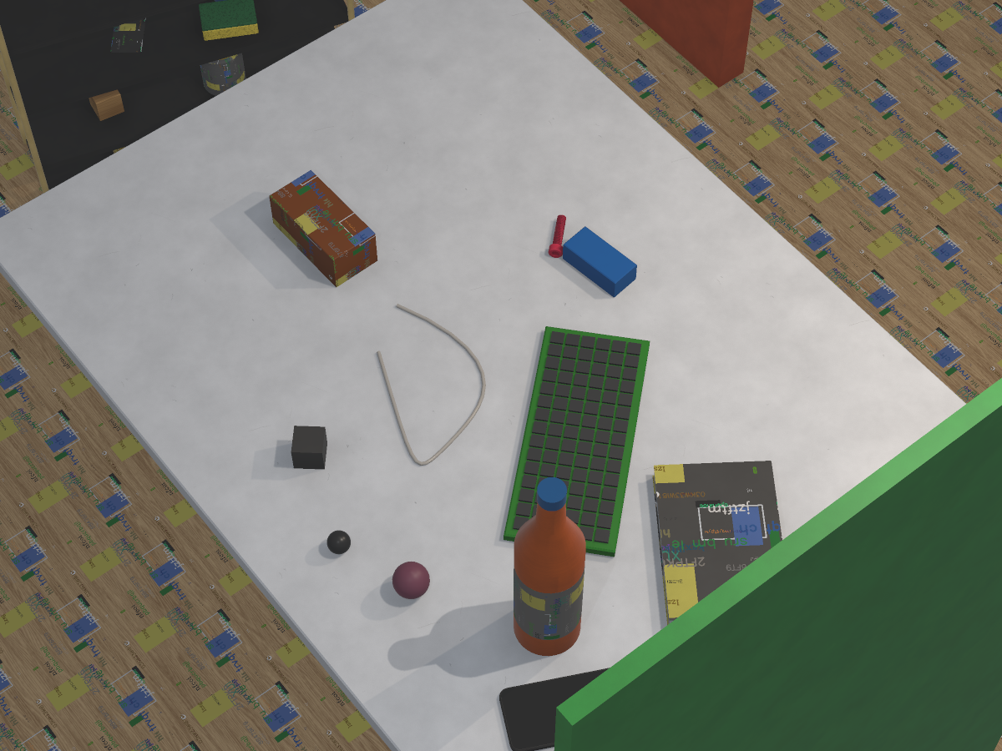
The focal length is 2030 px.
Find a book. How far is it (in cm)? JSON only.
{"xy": [711, 525], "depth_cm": 233.6}
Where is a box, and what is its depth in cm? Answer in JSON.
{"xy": [323, 228], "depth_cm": 253.5}
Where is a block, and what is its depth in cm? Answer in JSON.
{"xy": [599, 261], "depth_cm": 253.8}
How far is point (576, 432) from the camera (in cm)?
241.5
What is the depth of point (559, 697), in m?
2.234
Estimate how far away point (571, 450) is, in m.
2.401
